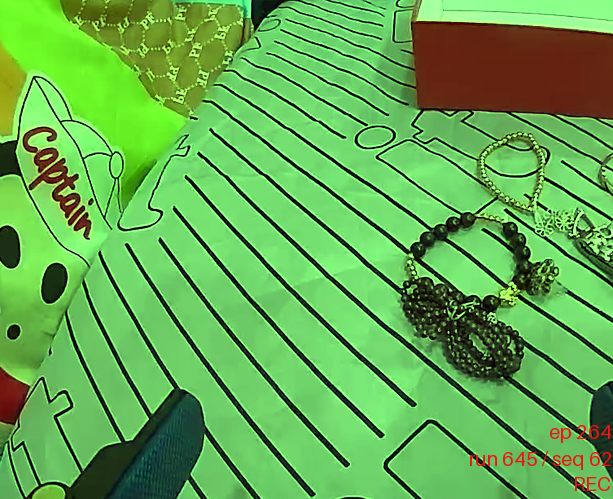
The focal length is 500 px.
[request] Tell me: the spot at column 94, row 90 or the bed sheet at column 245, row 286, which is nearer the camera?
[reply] The bed sheet at column 245, row 286
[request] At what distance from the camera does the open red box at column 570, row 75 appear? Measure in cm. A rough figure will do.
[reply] 27 cm
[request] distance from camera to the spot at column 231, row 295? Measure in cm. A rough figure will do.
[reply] 26 cm
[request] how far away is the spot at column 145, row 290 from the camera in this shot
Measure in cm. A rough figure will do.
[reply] 27 cm
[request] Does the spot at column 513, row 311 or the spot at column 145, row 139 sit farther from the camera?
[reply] The spot at column 145, row 139
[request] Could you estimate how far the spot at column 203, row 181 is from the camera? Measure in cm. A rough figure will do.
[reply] 32 cm
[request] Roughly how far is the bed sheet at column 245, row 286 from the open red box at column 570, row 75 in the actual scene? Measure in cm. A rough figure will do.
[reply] 23 cm
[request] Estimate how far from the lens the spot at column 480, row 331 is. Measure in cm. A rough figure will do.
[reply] 21 cm
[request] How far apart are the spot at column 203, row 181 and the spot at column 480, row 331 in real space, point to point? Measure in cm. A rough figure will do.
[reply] 20 cm
